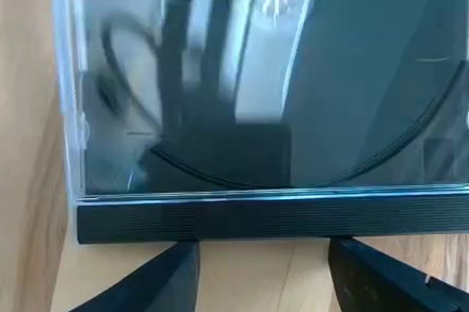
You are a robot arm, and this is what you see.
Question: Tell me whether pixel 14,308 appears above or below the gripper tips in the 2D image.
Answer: Below

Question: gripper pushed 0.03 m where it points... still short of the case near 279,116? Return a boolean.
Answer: False

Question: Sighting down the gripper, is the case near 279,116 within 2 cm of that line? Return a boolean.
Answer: False

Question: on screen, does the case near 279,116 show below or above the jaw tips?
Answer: Above

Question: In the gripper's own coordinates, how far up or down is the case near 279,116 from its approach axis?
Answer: 0.038 m up

